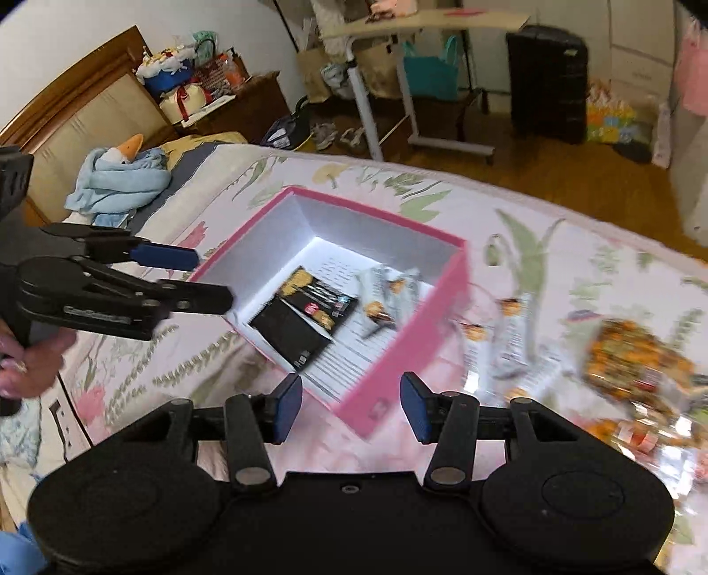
Operator: If the camera had to face the wooden headboard located at (111, 109) squarely, which way would it rotate, left or right?
Robot: left
Operator: If you pull the wooden headboard located at (111, 109) toward the centre of the photo, on which side of it are you, right or left?
Robot: right
